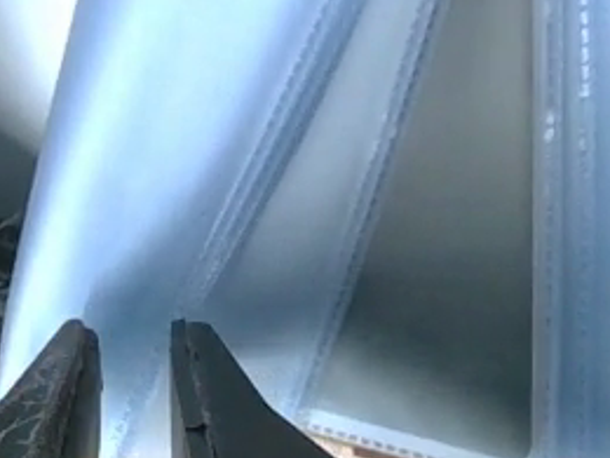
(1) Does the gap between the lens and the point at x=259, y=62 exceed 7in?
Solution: no
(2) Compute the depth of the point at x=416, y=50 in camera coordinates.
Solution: 5.1in
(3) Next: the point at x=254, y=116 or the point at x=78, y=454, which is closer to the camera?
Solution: the point at x=78, y=454
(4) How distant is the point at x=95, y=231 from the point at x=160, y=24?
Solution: 1.2in
